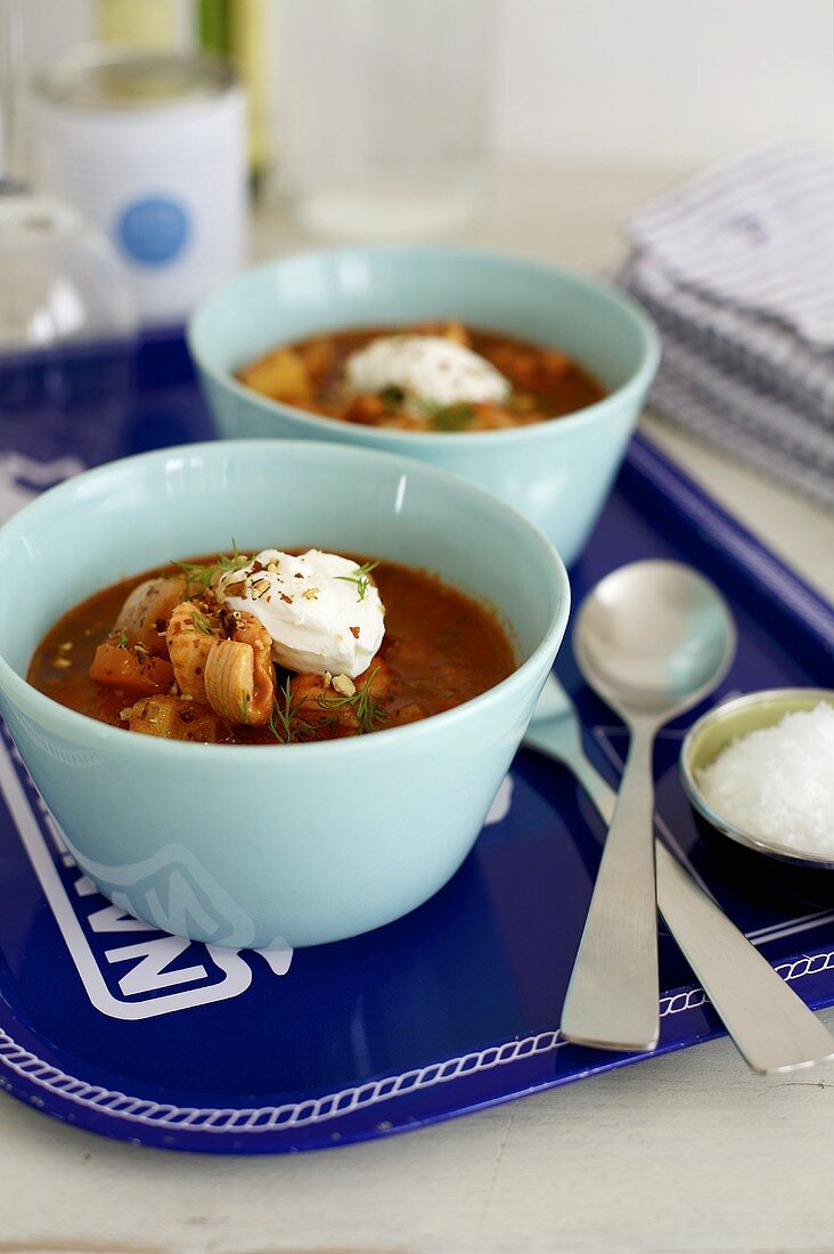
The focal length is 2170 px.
A straight line from the light blue bowl at 474,296 to the dill sprig at 212,568 would be 237 millimeters long.
The direct distance between the spoon handle at 620,923 and the metal spoon at 645,685 works out to 115 millimeters.
From the lens, the spoon handle at 620,923 is about 539 millimeters away.
Of the metal spoon at 645,685 and the light blue bowl at 474,296, the one farther from the camera is the light blue bowl.
From one end to the other, the light blue bowl at 474,296 is roughly 153 millimeters.
